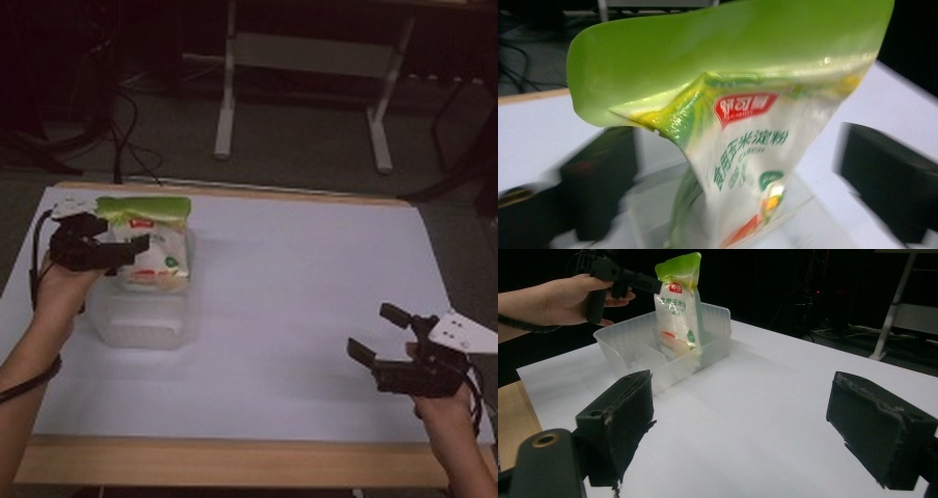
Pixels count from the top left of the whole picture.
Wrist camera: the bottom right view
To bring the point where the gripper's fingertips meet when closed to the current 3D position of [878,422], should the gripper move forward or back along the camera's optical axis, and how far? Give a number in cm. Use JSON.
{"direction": "back", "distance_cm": 4.3}

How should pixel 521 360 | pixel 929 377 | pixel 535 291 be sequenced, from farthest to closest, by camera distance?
pixel 521 360, pixel 929 377, pixel 535 291

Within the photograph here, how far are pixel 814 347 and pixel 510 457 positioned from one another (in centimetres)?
54.6

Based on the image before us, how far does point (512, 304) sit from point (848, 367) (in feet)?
1.81

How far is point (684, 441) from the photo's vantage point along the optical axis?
29.8 cm

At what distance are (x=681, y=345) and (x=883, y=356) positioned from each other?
1.70 meters

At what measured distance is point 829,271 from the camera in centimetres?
188.4

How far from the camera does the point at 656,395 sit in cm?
38.4

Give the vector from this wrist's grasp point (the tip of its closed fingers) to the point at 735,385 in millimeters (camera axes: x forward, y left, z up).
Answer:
(280, -21, -15)

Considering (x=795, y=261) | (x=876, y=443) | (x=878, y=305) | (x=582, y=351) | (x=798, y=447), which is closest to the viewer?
(x=876, y=443)

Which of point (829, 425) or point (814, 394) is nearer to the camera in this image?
point (829, 425)

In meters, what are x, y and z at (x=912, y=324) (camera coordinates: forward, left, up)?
(1.375, -1.197, 0.301)

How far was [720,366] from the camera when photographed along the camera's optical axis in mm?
448

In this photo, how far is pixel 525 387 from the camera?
432mm

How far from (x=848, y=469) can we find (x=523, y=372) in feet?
2.04

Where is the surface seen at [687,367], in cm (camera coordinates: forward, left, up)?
(40.6, 5.4, 1.0)

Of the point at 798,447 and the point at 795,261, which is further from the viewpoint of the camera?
the point at 795,261

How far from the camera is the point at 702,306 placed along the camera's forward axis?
0.50 metres

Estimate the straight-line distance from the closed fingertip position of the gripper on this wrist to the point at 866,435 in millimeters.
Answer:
57

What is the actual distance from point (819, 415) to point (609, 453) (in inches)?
12.28

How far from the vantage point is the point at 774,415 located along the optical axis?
0.33 m

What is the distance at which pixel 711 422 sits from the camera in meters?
0.32

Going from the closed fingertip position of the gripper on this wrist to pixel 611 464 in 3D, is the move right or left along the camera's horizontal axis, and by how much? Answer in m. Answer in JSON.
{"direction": "left", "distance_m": 0.040}

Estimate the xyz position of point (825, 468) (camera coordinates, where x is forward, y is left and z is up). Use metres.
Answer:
(0.252, -0.121, -0.107)

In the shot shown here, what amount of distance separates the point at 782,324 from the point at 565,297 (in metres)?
1.56

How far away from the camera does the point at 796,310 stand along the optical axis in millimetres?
1732
